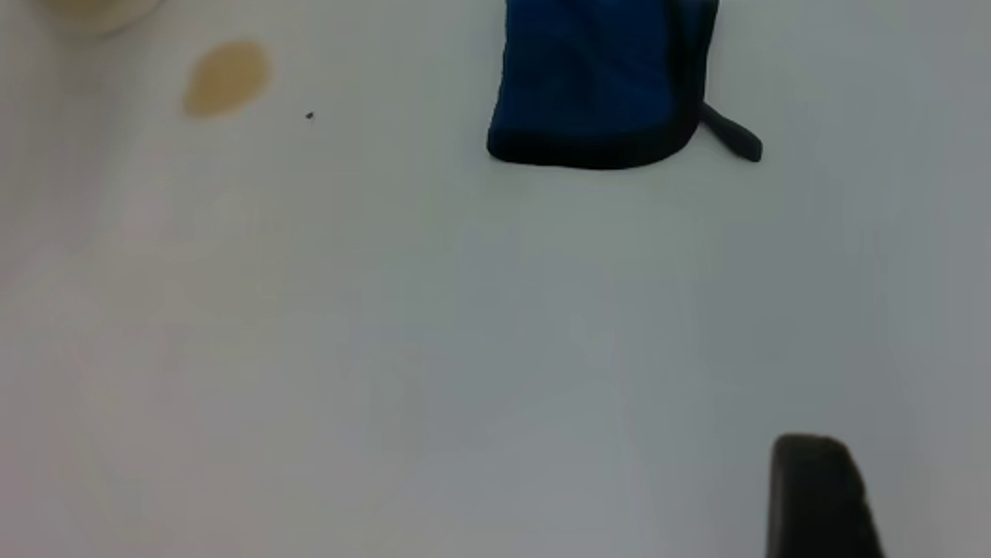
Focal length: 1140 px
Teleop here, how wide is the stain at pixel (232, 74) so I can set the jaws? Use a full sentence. The stain at pixel (232, 74) is roughly 4.8 centimetres across.
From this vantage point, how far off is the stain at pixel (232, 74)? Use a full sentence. The estimated depth of the stain at pixel (232, 74) from the camera is 61.6 centimetres.
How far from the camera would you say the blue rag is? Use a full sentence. The estimated depth of the blue rag from the camera is 59.1 centimetres.
